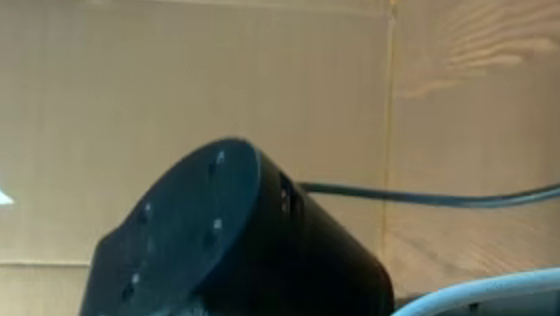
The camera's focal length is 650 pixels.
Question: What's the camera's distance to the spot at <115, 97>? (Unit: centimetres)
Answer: The spot at <115, 97> sits about 93.1 centimetres away.

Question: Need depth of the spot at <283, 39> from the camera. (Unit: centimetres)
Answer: Approximately 94.5 centimetres.

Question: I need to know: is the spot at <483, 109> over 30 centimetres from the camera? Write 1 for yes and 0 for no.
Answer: 1

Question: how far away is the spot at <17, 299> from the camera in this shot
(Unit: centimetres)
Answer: Maybe 93.1 centimetres.

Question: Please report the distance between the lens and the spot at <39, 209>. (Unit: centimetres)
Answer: 92.9 centimetres or so.

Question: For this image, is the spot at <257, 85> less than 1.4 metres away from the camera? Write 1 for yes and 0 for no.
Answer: 1

